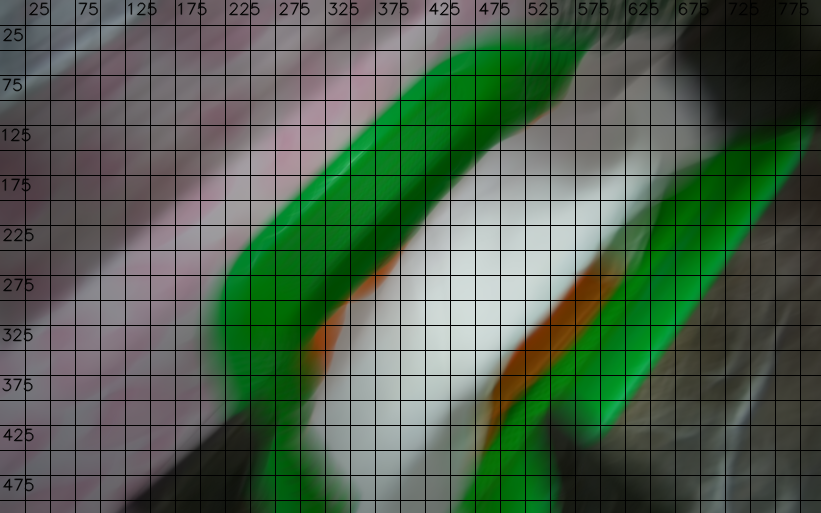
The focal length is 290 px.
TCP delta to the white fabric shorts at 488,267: 4.4 centimeters to the right; 1.6 centimeters up; 6.7 centimeters forward
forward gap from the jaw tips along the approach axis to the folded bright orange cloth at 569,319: 8.9 centimeters
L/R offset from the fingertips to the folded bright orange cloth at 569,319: 11.0 centimeters to the right
